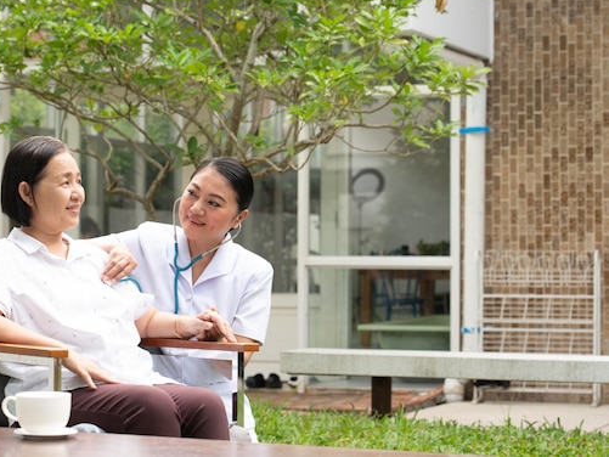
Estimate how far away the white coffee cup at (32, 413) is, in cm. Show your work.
Edges: (2, 410), (70, 410)
Real span ≈ 12.8 cm
Apparent span = 70 − 2 = 68 px
Focal length ≈ 1290 px
Distance = focal length × real span / apparent span = 1290 × 12.8 / 68 = 242.8 cm
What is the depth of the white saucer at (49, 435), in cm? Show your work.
Edges: (14, 433), (77, 433)
Real span ≈ 12.0 cm
Apparent span = 77 − 14 = 63 px
Distance = focal length × real span / apparent span = 1290 × 12.0 / 63 = 245.7 cm
